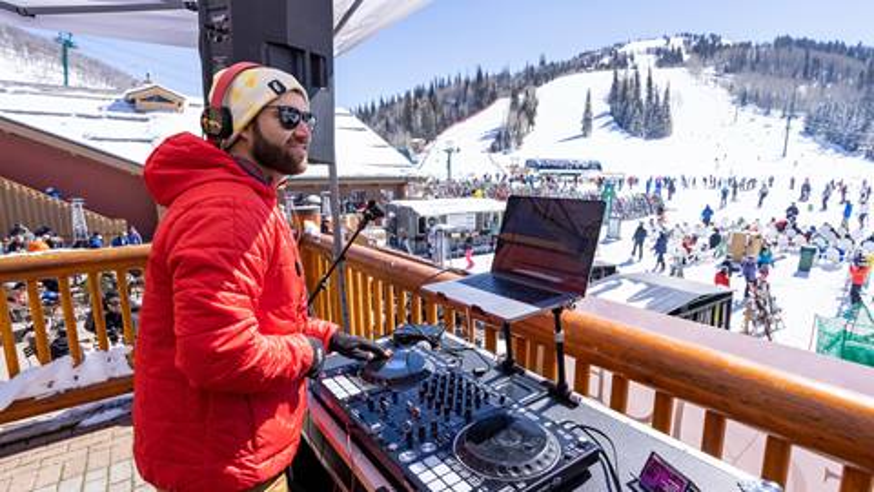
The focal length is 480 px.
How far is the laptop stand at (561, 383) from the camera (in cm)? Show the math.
Edge pixels: (553, 309), (569, 406)
Real size: about 28.0 cm
Size in pixels = sqrt((569 - 553)^2 + (406 - 309)^2) = 98 px
Depth = focal length * real size / size in pixels = 480 * 28.0 / 98 = 137.1 cm
